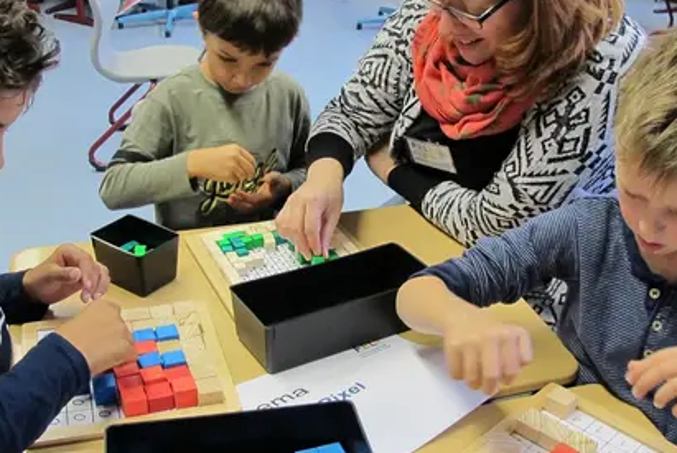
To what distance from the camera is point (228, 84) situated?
166cm

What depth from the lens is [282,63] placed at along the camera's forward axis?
449cm

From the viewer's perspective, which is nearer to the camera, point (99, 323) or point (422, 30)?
point (99, 323)

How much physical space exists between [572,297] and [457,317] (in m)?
0.29

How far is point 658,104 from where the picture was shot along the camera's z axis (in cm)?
104

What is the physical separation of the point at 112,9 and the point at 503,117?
2087 mm

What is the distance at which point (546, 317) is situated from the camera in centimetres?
139

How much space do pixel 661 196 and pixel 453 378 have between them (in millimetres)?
330

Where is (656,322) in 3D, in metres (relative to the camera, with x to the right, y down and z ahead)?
(0.42, 0.13, 1.14)

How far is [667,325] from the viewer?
3.74 ft

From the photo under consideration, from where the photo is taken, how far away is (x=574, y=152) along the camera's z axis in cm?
139

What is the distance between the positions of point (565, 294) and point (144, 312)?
2.10 ft

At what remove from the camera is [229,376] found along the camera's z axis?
1.05 meters

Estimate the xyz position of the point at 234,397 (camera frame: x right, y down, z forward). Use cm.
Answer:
(-13, 21, 102)

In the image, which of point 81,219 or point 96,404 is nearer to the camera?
point 96,404

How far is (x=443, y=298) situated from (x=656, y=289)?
0.96 feet

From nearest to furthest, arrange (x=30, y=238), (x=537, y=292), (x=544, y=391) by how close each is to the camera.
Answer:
(x=544, y=391) → (x=537, y=292) → (x=30, y=238)

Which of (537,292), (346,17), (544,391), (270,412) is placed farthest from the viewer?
(346,17)

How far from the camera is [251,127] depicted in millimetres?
1719

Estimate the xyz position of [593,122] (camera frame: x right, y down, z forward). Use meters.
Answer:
(0.41, -0.16, 1.37)

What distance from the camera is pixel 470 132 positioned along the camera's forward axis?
148 cm

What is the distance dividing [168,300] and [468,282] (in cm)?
43

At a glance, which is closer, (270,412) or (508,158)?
(270,412)
